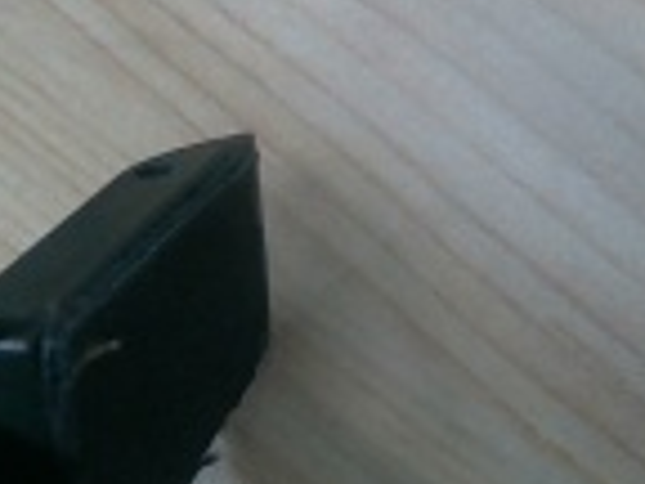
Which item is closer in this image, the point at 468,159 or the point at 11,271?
the point at 11,271

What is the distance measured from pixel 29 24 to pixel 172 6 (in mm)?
18

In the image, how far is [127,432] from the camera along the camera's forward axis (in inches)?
2.92

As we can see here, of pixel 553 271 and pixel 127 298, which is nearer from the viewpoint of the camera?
pixel 127 298

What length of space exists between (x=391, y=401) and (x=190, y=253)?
0.03 meters

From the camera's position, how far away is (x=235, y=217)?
0.09 metres

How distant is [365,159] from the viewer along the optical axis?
4.47 inches

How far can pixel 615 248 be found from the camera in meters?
0.10

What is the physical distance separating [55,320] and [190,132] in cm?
5.6

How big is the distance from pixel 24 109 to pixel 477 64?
0.177ft

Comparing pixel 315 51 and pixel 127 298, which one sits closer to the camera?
pixel 127 298

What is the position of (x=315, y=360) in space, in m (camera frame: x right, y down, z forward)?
(0.000, 0.012, 0.106)

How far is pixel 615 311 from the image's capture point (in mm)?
101

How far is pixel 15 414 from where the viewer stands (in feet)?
0.22

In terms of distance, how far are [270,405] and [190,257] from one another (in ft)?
0.10

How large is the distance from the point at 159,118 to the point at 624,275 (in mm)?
57

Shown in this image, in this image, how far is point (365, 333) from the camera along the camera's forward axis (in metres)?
0.11

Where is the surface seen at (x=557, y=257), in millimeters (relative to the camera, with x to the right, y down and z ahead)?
(25, 2, 104)

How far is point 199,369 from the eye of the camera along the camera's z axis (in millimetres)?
84

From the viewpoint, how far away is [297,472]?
10.3 centimetres

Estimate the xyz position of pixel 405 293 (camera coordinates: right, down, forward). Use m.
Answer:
(0.009, 0.006, 0.107)
